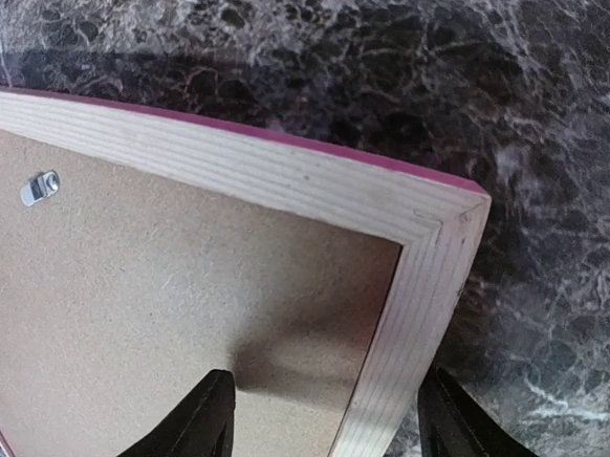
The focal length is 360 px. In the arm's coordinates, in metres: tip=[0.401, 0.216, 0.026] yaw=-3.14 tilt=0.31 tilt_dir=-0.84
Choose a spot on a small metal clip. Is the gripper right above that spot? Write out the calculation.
Small metal clip: at (45, 185)
Where the gripper would land: (331, 375)
Error right in the image ≈ -0.108 m
Error up in the image ≈ 0.056 m
Image right, in the arm's axes = (cos(yaw), sin(yaw)) = (cos(-3.14), sin(-3.14)) = (-1.000, -0.002)
Image up, in the arm's axes = (-sin(yaw), cos(yaw)) = (0.002, -1.000)
Move = error right × image right + error up × image up = -0.108 × (-1.000, -0.002) + 0.056 × (0.002, -1.000) = (0.108, -0.056) m
Target = tip + move = (0.401, 0.216) + (0.108, -0.056) = (0.509, 0.160) m
Distance to move = √(0.108² + (-0.056)²) = 0.122 m
Lined up (within 0.02 m)? 0.122 ≥ 0.02, so no
